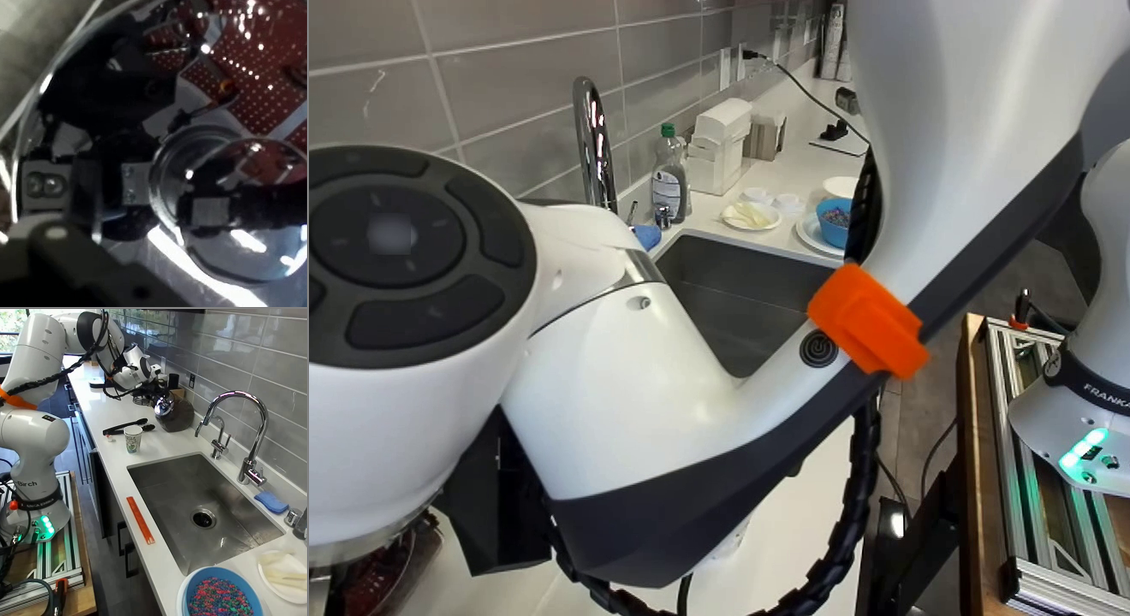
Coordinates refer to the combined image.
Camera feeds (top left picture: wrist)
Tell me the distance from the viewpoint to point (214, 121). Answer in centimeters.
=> ~17.7 centimeters
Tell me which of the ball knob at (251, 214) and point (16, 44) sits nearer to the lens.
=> The ball knob at (251, 214)
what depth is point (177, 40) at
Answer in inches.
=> ~6.7 inches
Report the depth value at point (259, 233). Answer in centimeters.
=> ~17.3 centimeters
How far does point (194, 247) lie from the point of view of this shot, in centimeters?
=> ~17.0 centimeters
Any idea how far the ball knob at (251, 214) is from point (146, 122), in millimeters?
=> ~41 millimeters
